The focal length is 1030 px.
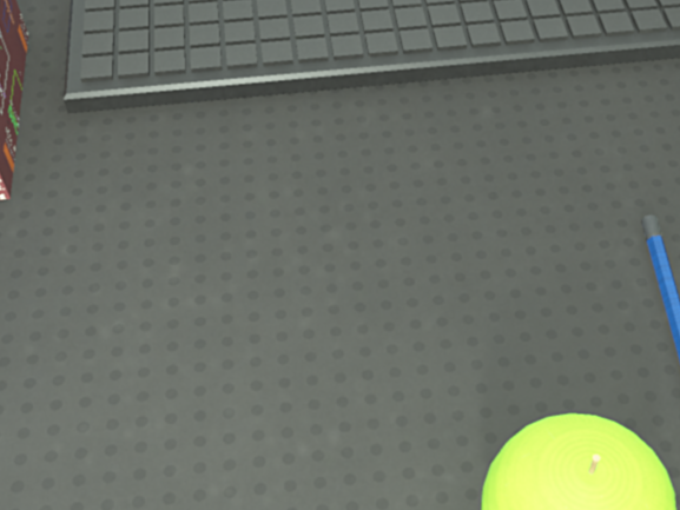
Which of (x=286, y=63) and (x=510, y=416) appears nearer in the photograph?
(x=510, y=416)

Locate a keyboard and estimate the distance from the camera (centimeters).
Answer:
(361, 20), 57.7 centimeters

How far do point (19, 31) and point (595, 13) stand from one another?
12.61 inches

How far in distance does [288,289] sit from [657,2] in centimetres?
28.0

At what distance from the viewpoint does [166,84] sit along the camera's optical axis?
1.803 feet

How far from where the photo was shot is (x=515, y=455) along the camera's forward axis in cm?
36.5

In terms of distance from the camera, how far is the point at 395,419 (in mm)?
438

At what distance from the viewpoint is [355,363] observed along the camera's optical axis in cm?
45.6

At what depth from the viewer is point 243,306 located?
0.48 meters

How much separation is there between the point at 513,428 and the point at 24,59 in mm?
339

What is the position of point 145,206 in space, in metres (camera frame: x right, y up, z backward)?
(-0.096, 0.024, -0.516)

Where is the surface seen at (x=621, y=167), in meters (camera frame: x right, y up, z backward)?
(0.145, 0.045, -0.522)

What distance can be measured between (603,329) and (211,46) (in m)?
0.26

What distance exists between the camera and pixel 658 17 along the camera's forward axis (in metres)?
0.57

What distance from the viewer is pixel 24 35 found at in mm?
586

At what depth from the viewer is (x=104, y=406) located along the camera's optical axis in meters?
0.45
